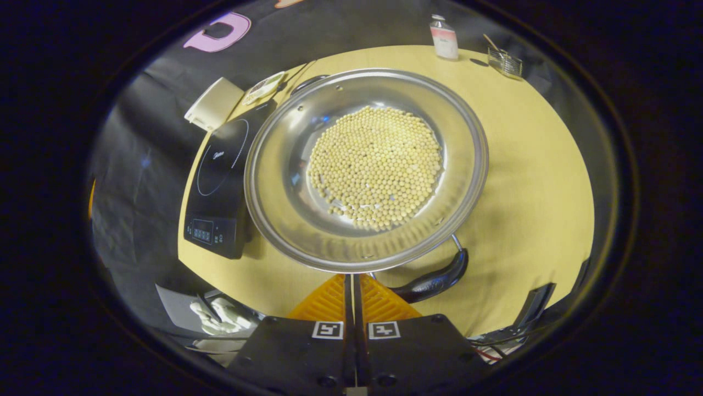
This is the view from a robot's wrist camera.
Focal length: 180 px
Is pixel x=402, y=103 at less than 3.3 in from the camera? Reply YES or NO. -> NO.
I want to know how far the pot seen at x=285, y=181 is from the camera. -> 9.4 in.
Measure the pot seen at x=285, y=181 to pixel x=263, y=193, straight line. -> 1.7 in.
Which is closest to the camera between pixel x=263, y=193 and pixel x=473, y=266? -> Pixel x=473, y=266.
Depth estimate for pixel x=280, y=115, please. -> 8.6 in.
